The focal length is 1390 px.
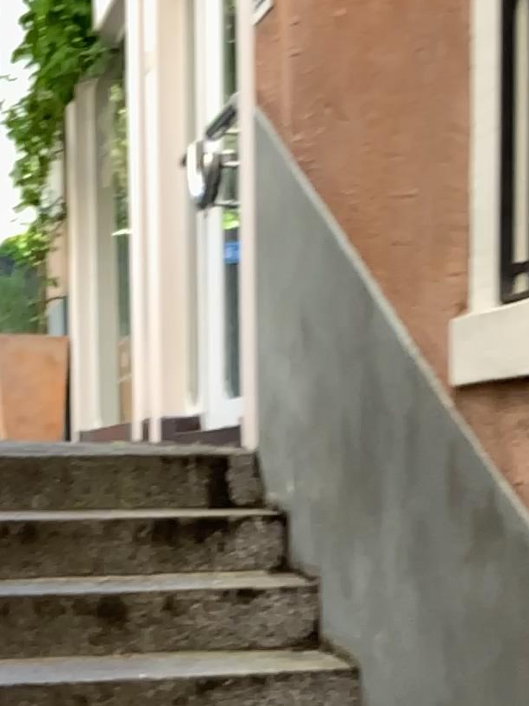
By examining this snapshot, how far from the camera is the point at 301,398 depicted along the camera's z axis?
12.0 ft

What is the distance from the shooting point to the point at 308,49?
366 cm

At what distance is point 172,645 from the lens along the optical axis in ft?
10.6

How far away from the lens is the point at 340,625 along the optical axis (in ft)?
10.8

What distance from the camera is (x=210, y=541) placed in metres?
3.73

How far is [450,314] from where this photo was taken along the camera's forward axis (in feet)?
8.63

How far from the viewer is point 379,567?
3047mm

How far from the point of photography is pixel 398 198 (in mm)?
2979
